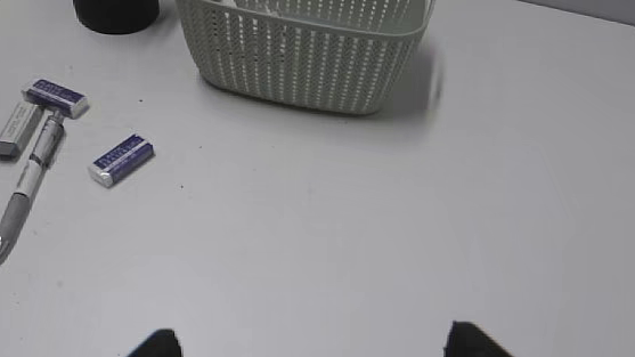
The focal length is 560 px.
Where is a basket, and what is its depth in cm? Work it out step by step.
Location: (334, 56)
Edge pixels: (193, 57), (408, 57)
Apparent span = 408 - 193 = 215 px
Actual span ≈ 18.0 cm
Depth = focal length * actual span / apparent span = 560 * 18.0 / 215 = 46.9 cm
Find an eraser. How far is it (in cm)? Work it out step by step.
Location: (116, 164)
Edge pixels: (93, 179), (148, 143)
Apparent span = sqrt((148 - 93)^2 + (179 - 143)^2) = 66 px
Actual span ≈ 5.0 cm
Depth = focal length * actual span / apparent span = 560 * 5.0 / 66 = 42.4 cm
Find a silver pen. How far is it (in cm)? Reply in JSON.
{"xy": [53, 131], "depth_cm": 44.1}
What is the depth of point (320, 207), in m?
0.436
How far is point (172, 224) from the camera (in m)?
0.412
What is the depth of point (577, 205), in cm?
46.5
